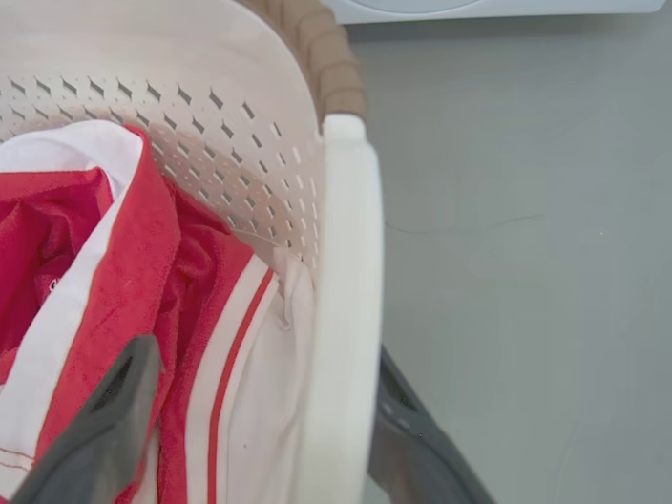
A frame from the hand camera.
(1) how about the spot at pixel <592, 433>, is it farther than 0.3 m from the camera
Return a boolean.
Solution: false
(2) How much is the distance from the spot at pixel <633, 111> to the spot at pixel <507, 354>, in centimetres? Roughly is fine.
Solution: roughly 14 cm
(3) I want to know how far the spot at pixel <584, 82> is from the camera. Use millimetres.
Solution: roughly 272 mm
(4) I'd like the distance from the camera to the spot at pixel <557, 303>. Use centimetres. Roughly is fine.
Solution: roughly 24 cm
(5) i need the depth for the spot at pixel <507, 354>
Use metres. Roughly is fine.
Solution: roughly 0.23 m
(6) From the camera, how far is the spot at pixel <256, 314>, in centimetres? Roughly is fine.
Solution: roughly 19 cm
